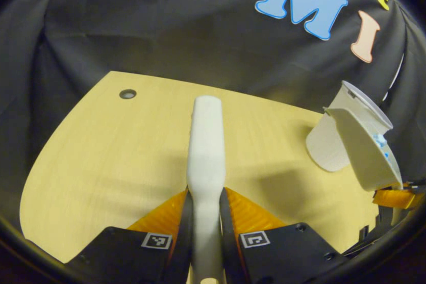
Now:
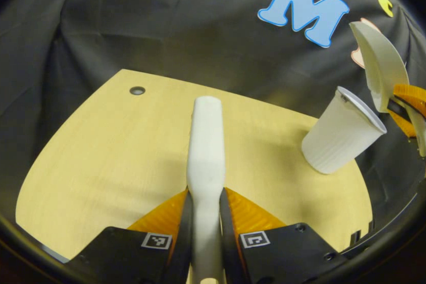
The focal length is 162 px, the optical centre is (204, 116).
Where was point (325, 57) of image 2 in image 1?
[325, 50]
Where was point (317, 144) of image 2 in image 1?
[322, 141]
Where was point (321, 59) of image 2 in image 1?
[321, 52]
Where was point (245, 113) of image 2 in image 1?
[246, 112]
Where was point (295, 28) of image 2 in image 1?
[294, 20]
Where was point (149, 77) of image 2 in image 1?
[140, 78]
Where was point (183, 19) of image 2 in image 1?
[174, 13]
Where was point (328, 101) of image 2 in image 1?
[332, 96]
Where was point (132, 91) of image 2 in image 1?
[123, 94]
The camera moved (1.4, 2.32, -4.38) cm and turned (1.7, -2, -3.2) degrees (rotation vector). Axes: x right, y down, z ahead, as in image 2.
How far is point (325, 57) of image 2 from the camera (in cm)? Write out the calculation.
In image 1: (325, 50)
Lens distortion: too large to triangulate
Depth ~ 58.8 cm
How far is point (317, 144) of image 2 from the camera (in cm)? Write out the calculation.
In image 1: (322, 141)
Lens distortion: too large to triangulate
Depth ~ 43.6 cm
